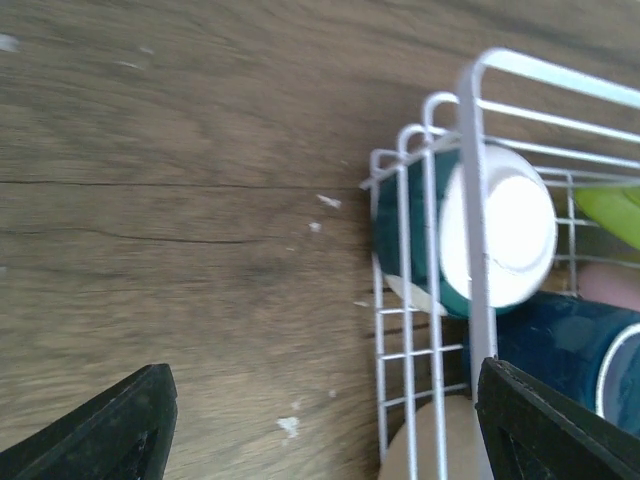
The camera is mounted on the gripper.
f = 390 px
(1) Less than 50 centimeters from the camera: is that where point (275, 87) is?
Solution: yes
(2) Less than 14 centimeters from the camera: is that where point (421, 300) is?
Solution: no
(3) Less than 8.6 centimeters from the camera: is that where point (174, 193) is?
Solution: no
(4) Less than 3 centimeters from the camera: is that where point (523, 402) is?
Solution: no
